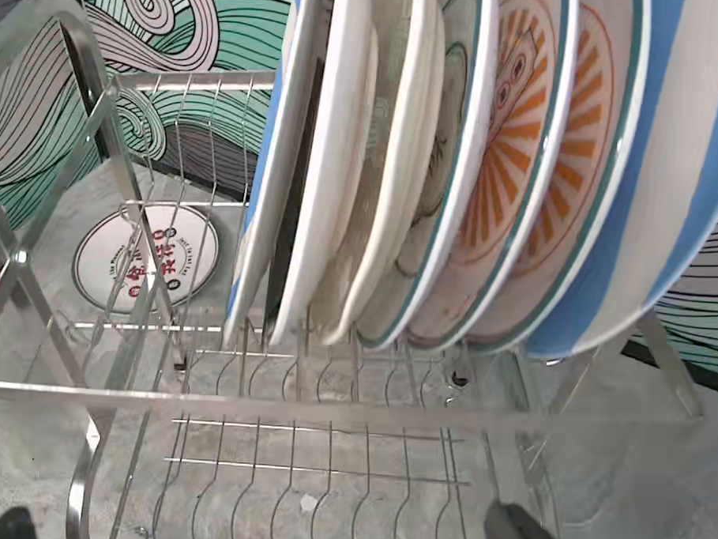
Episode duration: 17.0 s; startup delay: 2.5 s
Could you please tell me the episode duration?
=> The episode duration is 17.0 s.
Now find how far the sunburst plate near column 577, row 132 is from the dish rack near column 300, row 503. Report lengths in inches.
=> 16.5
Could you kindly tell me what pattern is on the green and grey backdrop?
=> Swirling, wavy black lines
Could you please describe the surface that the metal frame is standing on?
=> It is standing on a grey, mottled surface that looks like concrete or stone.
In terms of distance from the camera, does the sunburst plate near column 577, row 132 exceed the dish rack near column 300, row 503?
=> no
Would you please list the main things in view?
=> Plates, a metal dish rack, a round coaster-like disc
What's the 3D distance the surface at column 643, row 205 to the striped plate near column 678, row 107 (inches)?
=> 1.3
